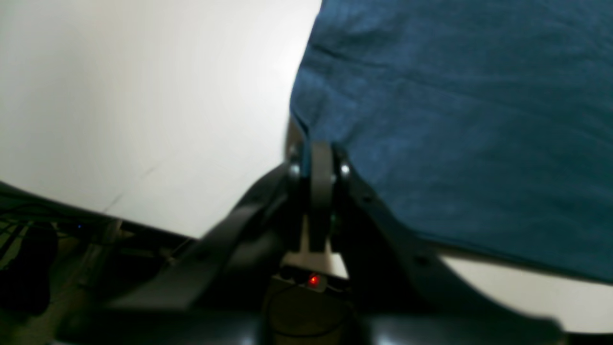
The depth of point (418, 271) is 0.06m.
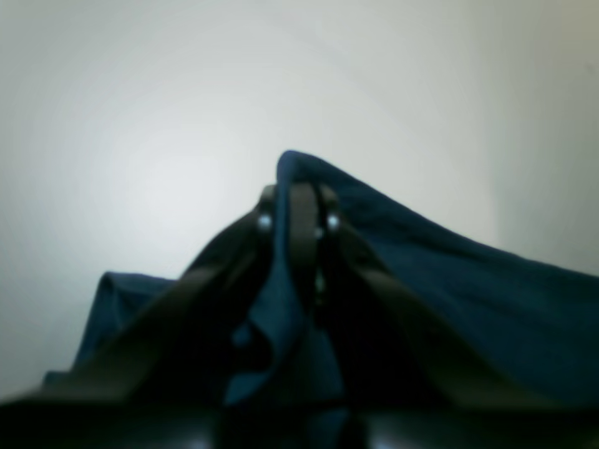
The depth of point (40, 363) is 0.15m.
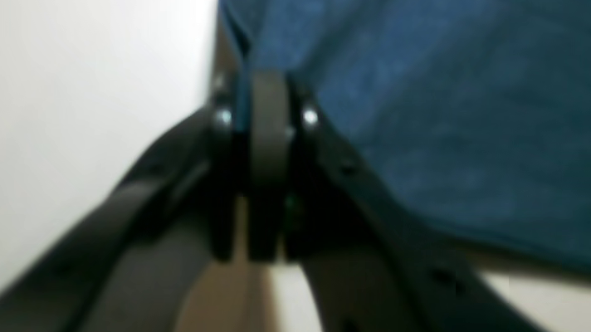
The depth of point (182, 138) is 0.09m.
